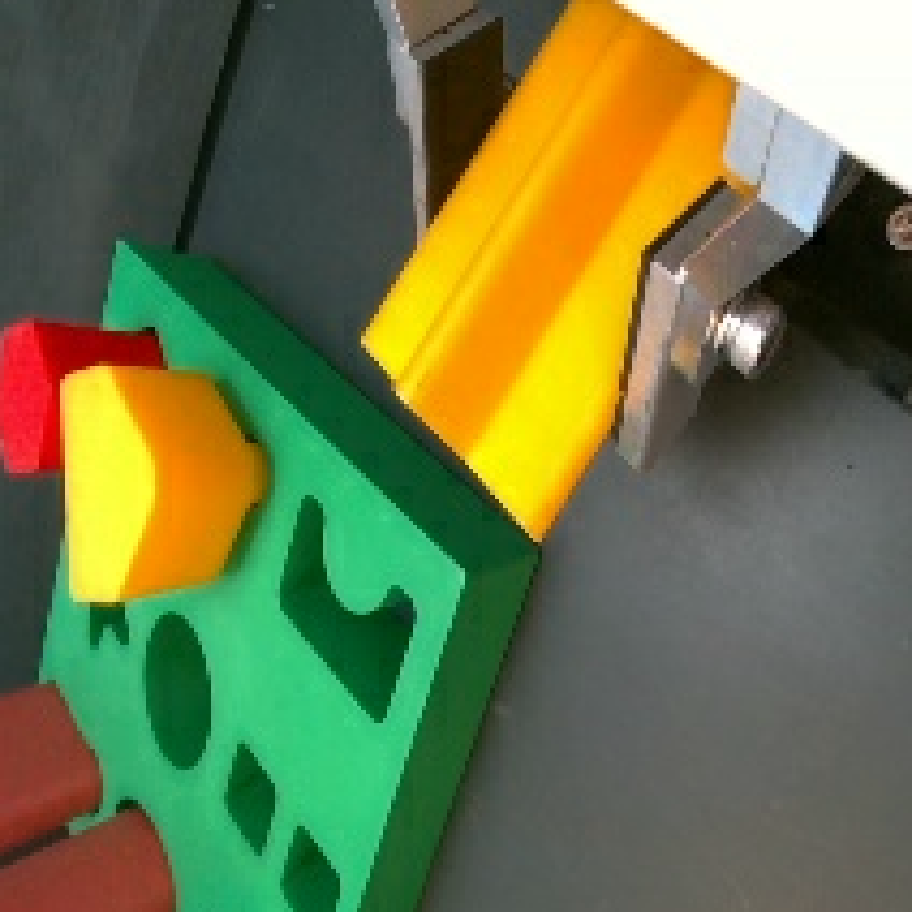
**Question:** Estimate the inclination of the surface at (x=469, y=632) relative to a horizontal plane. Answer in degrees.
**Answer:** 89

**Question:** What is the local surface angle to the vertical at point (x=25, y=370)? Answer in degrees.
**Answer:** 90

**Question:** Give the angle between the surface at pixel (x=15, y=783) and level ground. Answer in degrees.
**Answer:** 88

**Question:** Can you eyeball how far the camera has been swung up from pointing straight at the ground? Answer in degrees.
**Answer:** 36

